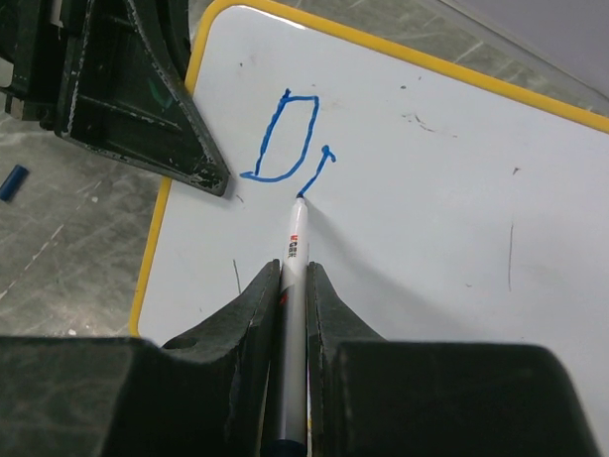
Of the spot at pixel <217, 208> and the spot at pixel <427, 2>, which has the smaller depth?
[a] the spot at pixel <217, 208> [b] the spot at pixel <427, 2>
a
Tell me if the spot at pixel <338, 18> is beyond 690 mm from the camera.
[a] No [b] Yes
a
Quick one: the spot at pixel <58, 369> nearer the lens than the spot at pixel <162, 289>?
[a] No [b] Yes
b
Tell me the distance from the viewpoint to the spot at pixel <513, 39>.
[a] 4746 mm [b] 512 mm [c] 2260 mm [d] 1076 mm
b
How distant is the spot at pixel <217, 208> from the spot at pixel <427, 2>?
[a] 479 mm [b] 292 mm
a
